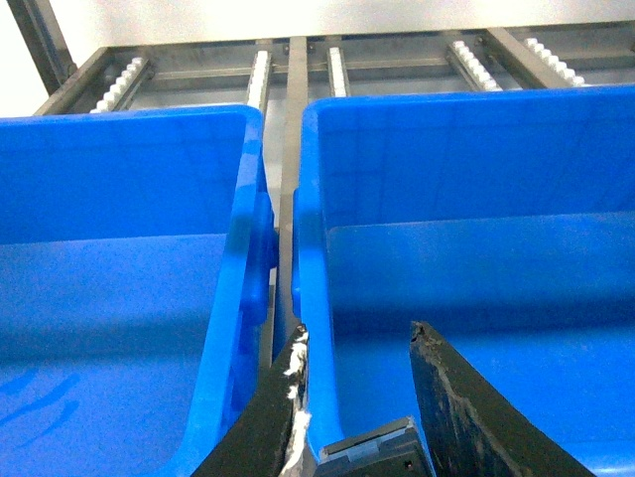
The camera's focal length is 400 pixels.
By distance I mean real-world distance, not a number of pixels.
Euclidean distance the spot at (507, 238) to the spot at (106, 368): 17 inches.
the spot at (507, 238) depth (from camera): 18 inches.
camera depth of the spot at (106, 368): 15 inches.
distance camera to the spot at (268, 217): 12 inches.
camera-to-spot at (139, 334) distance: 16 inches.
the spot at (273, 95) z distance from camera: 35 inches.
